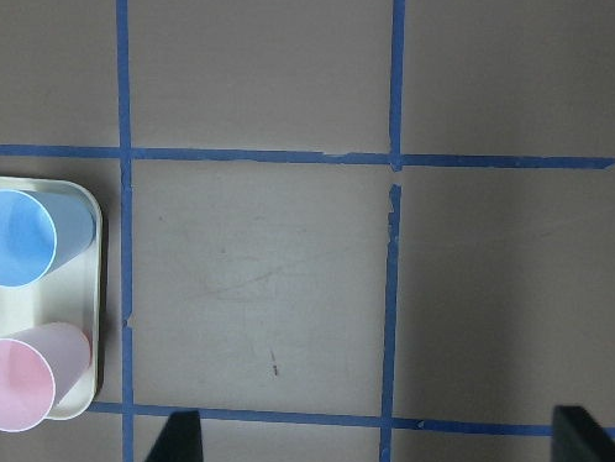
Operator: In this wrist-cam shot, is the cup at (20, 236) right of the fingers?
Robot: nope
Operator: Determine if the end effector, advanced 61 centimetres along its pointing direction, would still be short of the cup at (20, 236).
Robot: nope
